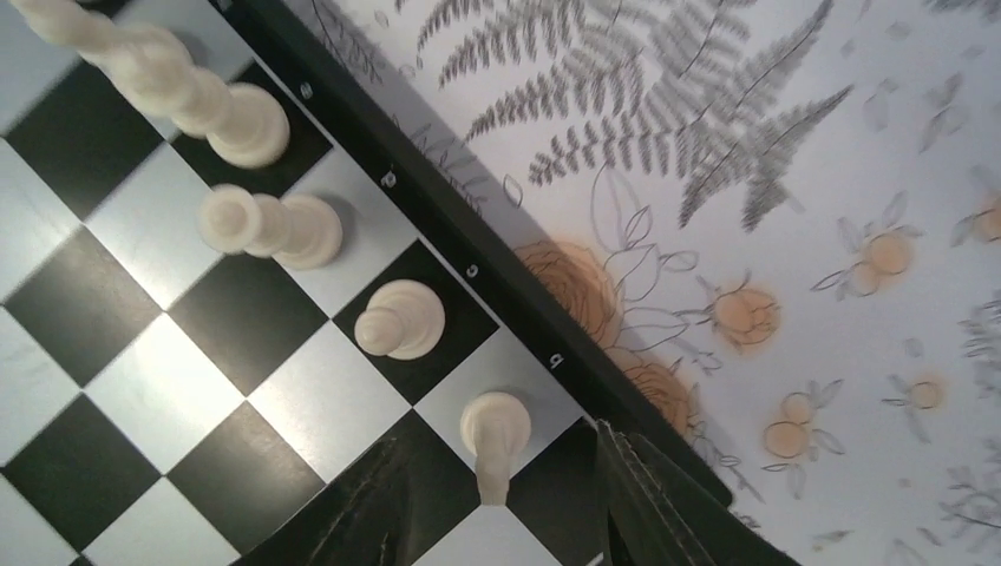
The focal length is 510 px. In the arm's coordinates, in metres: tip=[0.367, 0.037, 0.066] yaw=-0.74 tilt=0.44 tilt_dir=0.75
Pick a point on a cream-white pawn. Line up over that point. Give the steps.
Cream-white pawn: at (286, 229)
Going straight down, the gripper lands at: (510, 425)
Error right in the picture ≈ -0.047 m
Error up in the picture ≈ 0.047 m
Picture right, in the arm's axes = (cos(yaw), sin(yaw)) = (cos(-0.74), sin(-0.74)) = (0.738, -0.674)
Picture up, in the arm's axes = (-sin(yaw), cos(yaw)) = (0.674, 0.738)
Move = error right * picture right + error up * picture up = -0.047 * (0.738, -0.674) + 0.047 * (0.674, 0.738) = (-0.003, 0.066) m
Target = tip + move = (0.367, 0.037) + (-0.003, 0.066) = (0.364, 0.103) m
Distance to move = sqrt((-0.003)^2 + 0.066^2) = 0.066 m
Lined up already (within 0.02 m)? 0.066 >= 0.02, so no
